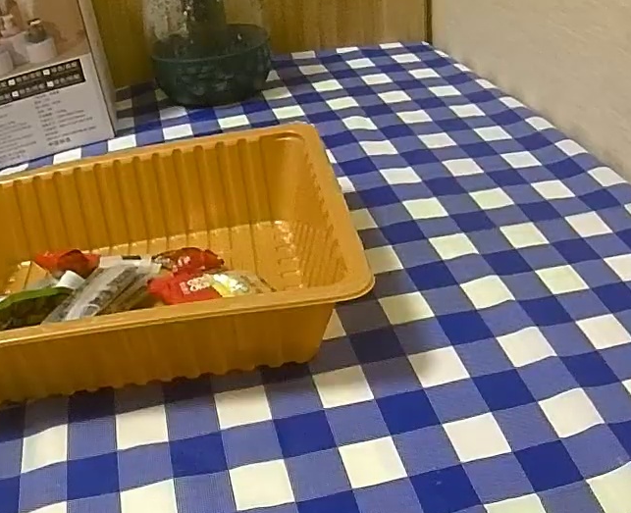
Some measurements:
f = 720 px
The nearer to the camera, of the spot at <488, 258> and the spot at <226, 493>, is the spot at <226, 493>.
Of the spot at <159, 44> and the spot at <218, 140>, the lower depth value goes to the spot at <218, 140>.
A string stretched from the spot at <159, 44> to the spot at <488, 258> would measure 16.1 in.
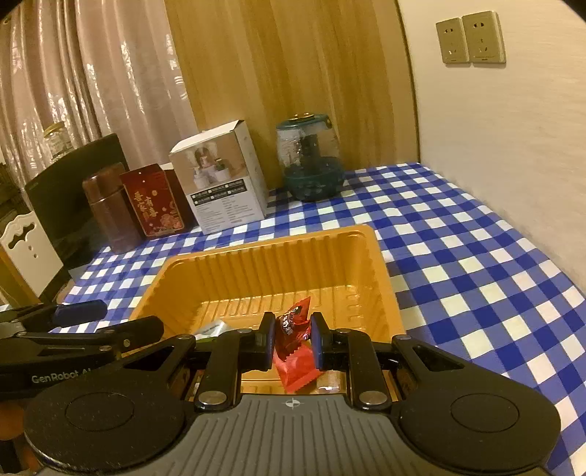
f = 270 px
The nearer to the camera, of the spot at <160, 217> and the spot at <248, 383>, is the spot at <248, 383>.
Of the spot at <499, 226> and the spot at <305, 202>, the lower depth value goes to the spot at <499, 226>.
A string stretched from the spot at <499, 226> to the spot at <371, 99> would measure 15.4 in.
